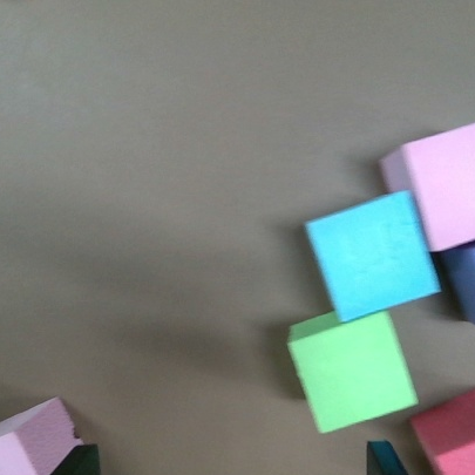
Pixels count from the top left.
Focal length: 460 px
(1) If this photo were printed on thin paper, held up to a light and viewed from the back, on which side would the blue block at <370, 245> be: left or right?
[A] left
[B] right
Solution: [A]
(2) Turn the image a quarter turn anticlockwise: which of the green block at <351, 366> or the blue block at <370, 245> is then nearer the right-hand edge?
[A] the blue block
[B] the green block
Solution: [B]
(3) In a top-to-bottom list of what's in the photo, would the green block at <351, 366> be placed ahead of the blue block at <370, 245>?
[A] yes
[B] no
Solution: [B]
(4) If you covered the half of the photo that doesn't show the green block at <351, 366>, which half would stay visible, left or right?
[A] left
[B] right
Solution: [B]
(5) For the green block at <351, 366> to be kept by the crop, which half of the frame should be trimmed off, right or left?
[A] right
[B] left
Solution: [B]
